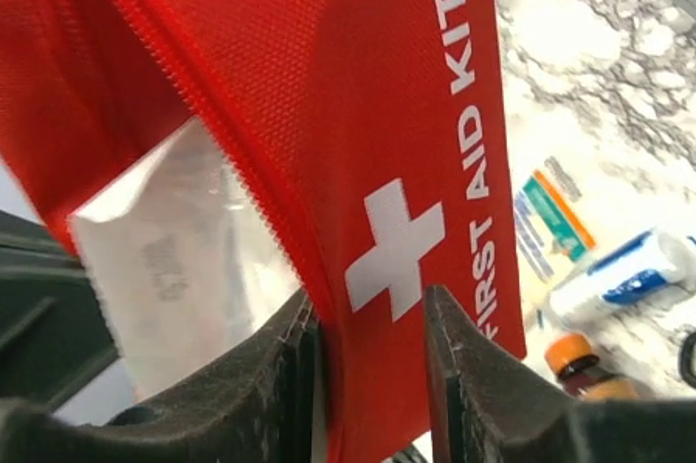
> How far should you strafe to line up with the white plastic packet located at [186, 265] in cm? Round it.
Measured sideways from the fingers, the position of the white plastic packet located at [186, 265] is 4 cm to the left.
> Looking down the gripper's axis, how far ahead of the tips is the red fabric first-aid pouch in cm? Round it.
Along where the gripper points, the separation between its tips and the red fabric first-aid pouch is 3 cm.
